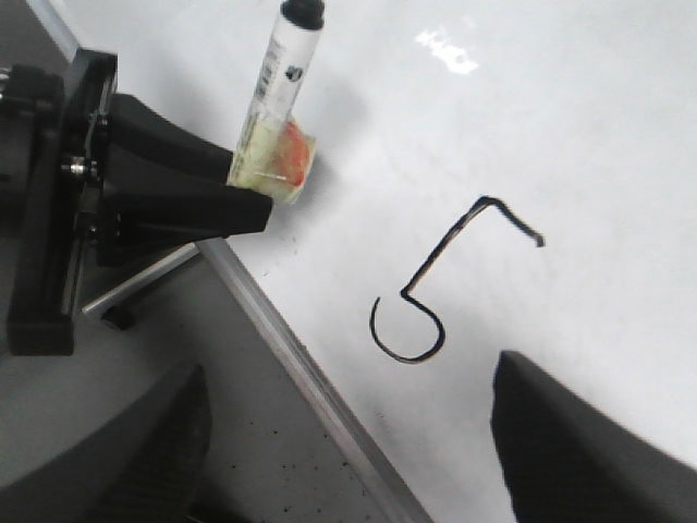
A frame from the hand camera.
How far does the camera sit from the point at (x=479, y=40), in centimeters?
22.7 centimeters

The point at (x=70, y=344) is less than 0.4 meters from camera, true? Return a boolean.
true

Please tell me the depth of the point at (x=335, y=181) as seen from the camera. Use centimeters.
28.0 centimeters

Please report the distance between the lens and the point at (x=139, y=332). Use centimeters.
122.9 centimeters

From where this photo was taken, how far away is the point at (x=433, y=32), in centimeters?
24.0 centimeters

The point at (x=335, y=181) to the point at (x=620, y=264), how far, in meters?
0.141 meters

